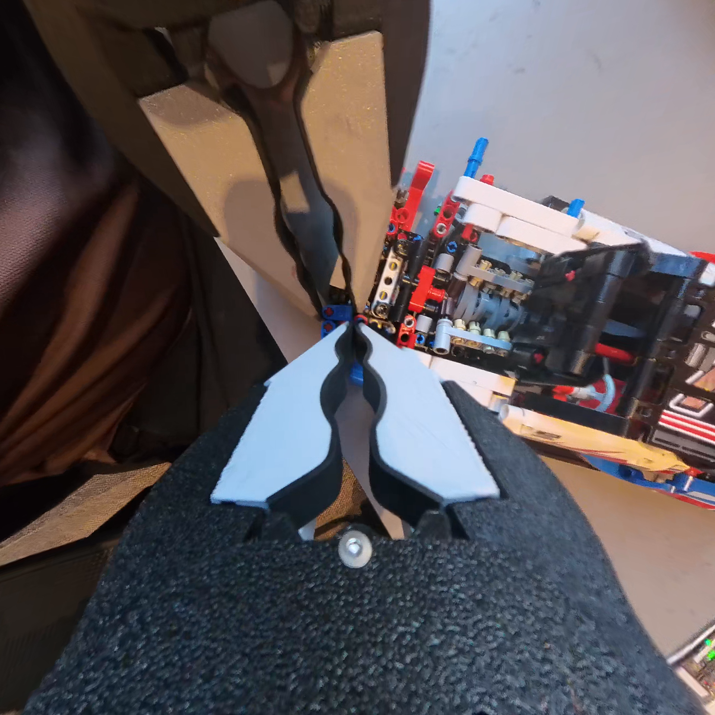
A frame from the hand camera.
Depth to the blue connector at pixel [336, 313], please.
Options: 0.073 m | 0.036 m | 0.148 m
0.148 m
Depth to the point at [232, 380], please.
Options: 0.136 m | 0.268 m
0.268 m
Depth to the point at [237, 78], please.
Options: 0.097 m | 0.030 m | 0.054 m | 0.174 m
0.097 m
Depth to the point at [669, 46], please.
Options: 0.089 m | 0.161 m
0.161 m
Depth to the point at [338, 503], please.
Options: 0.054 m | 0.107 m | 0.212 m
0.212 m
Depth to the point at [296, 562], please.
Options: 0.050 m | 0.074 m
0.050 m
